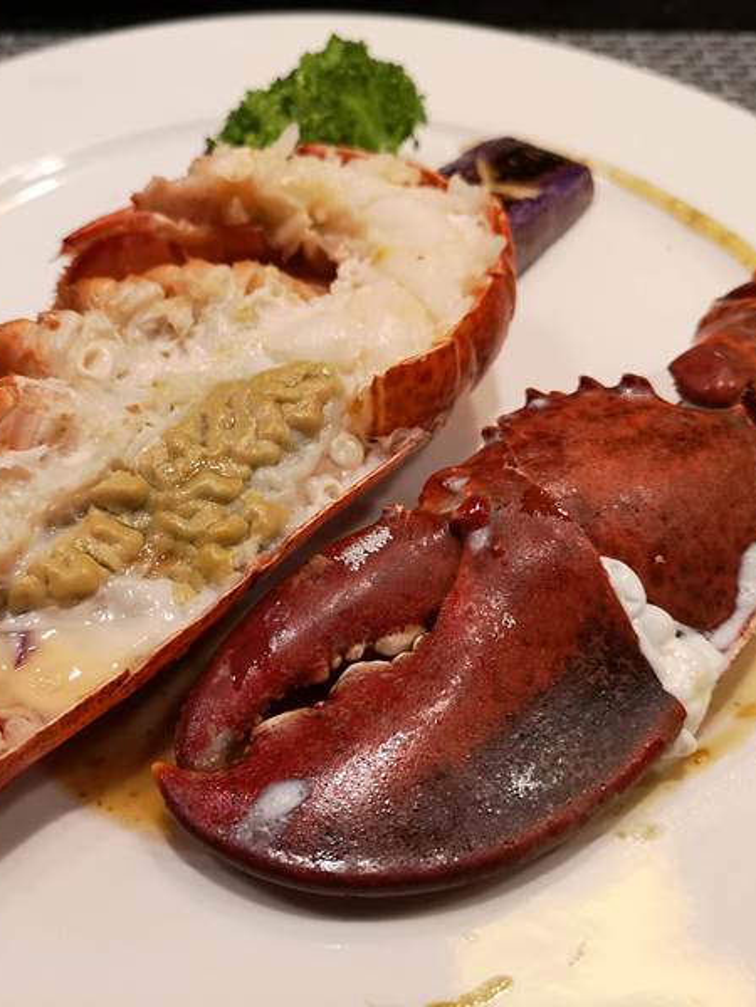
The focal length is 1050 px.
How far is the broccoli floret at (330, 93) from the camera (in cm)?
28.8
